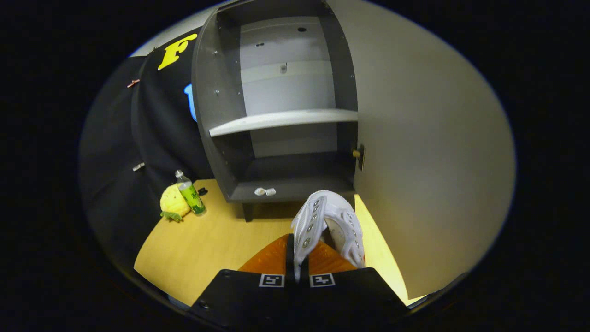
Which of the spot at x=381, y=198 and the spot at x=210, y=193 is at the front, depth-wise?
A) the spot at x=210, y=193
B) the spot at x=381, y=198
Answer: B)
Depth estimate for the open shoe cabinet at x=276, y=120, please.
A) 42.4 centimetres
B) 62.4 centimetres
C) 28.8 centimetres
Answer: C)
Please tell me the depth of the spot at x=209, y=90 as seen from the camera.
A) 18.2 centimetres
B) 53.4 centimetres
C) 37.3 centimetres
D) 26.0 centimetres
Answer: D)
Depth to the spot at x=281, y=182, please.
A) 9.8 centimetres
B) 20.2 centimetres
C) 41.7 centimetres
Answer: C)
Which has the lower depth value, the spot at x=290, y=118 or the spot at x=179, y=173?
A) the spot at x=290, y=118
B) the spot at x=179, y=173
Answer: A)
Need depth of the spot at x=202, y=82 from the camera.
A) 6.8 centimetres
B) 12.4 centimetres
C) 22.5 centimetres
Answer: C)
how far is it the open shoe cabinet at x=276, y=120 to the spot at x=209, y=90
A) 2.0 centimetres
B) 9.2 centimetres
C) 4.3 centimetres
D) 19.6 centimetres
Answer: D)
